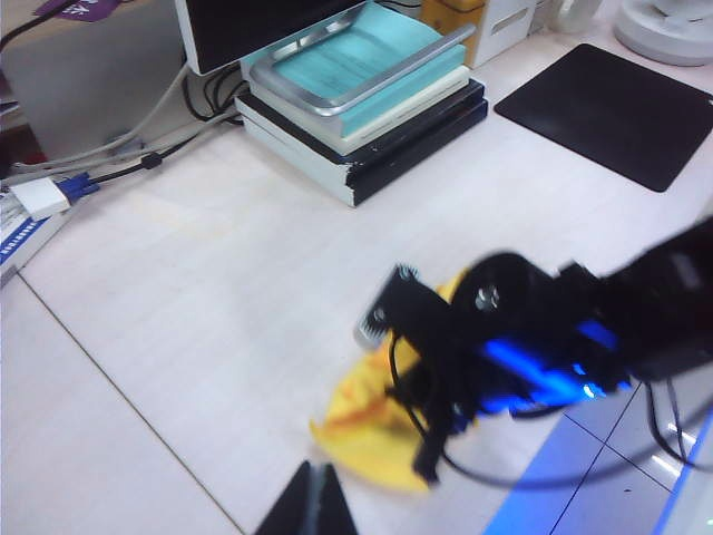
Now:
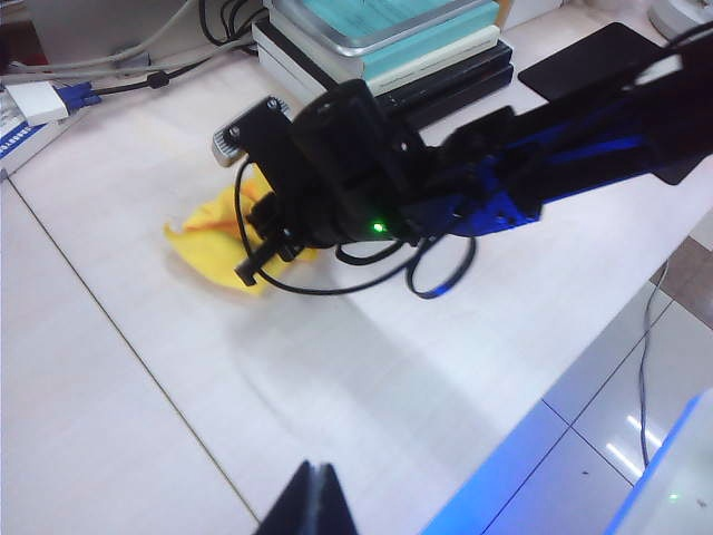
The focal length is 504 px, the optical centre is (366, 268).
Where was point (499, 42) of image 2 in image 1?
[471, 81]
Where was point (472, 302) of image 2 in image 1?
hidden
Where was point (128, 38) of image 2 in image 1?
[120, 126]
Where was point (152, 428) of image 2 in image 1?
[175, 502]
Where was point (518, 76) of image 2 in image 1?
[494, 109]
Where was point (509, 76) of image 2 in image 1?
[485, 110]
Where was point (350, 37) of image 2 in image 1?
[326, 98]
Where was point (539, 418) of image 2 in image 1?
[569, 435]
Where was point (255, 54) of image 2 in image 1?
[241, 123]
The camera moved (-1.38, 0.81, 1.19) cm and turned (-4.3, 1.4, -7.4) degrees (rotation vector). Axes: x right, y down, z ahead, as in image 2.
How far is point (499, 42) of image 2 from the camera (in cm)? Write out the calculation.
Same point in image 1: (471, 81)
Lens distortion: small
Without the rotation = (471, 81) rotated by (4.3, -1.4, 7.4) degrees = (487, 53)
Disparity in x = 487 - 499 = -12 px
Pixels from centre = 487 - 366 = 121 px
Depth = (focal length * move right - pixels from centre * move ahead) / disparity = (504 * (-1.38) - 121 * 1.19) / (-12) = (-695.52 - 143.99) / (-12) = -839.51 / (-12) = 70.0 cm
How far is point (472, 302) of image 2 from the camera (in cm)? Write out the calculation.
Same point in image 1: hidden, so can't triangulate
Estimated depth: about 50.9 cm
